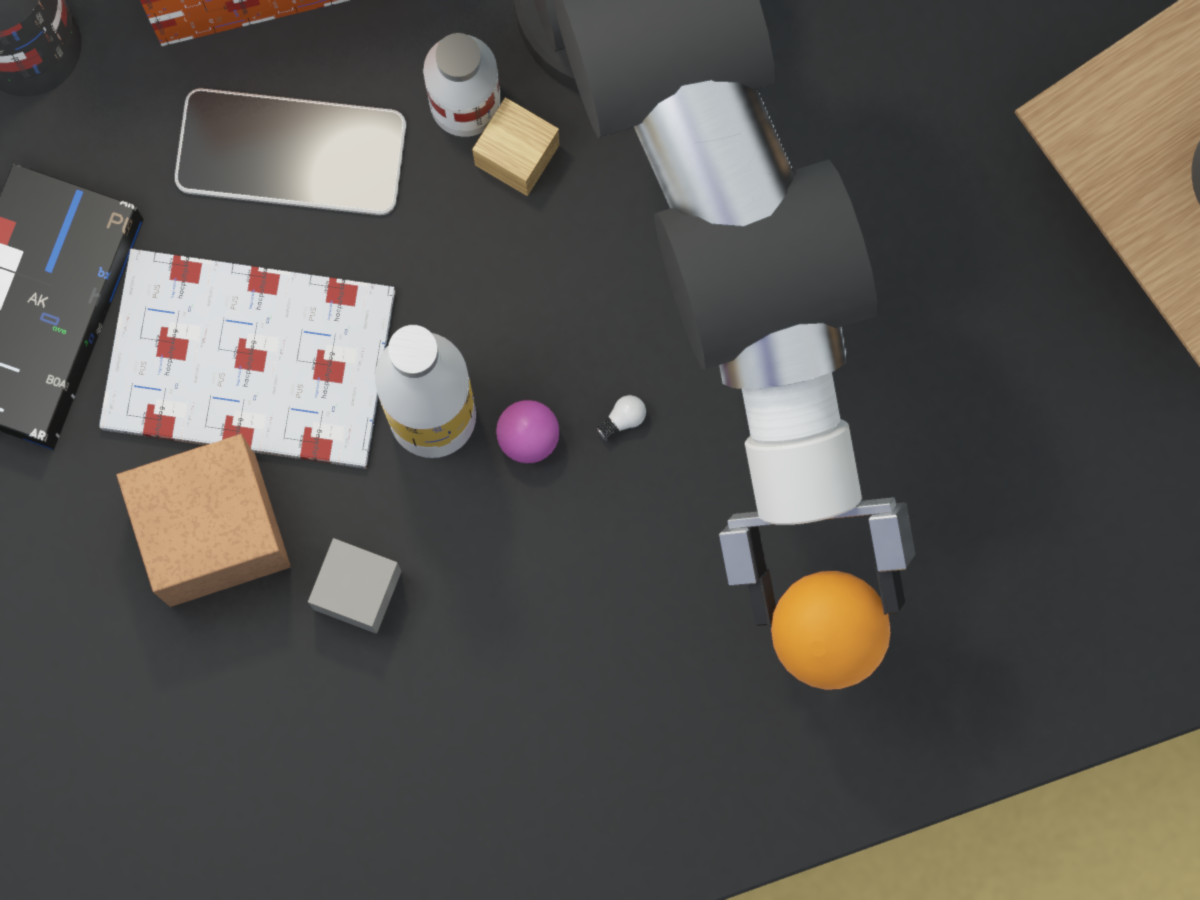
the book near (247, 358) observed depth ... 2.20 m
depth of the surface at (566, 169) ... 2.23 m
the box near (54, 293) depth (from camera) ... 2.18 m
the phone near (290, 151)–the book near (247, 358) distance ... 0.15 m
